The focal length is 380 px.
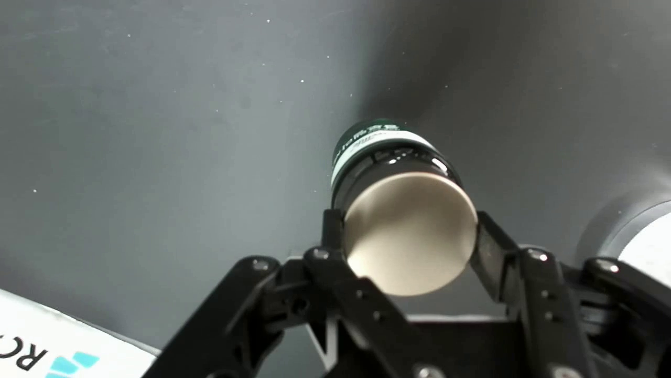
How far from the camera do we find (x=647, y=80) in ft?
1.129

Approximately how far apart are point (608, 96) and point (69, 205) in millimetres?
522

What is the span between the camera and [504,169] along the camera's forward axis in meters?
0.371

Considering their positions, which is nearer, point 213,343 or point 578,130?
point 213,343

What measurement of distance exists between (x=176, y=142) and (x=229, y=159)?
50mm

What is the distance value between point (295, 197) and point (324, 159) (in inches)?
1.89

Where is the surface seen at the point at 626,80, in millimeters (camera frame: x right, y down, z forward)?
(258, -99, 344)

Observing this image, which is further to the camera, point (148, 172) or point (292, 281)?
point (148, 172)

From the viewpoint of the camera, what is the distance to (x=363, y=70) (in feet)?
1.117

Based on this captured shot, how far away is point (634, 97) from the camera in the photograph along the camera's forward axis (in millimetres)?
349

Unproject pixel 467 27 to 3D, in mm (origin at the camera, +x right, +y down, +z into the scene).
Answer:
(111, -140, 329)

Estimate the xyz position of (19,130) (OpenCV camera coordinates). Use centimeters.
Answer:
(-29.6, -5.6, 35.7)

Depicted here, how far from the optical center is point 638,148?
0.364 meters

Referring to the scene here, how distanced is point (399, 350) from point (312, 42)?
12.00 inches

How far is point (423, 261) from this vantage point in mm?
161

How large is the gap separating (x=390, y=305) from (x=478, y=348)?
2.2 centimetres

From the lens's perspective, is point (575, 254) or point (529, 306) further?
point (575, 254)

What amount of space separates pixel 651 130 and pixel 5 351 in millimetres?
668

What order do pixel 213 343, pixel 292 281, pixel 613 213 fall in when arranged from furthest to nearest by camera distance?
pixel 613 213, pixel 292 281, pixel 213 343

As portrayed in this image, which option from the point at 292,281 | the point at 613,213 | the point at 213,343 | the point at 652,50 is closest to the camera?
the point at 213,343

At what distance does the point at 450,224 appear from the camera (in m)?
0.157

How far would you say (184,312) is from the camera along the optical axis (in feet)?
1.387

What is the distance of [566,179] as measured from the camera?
1.229 feet
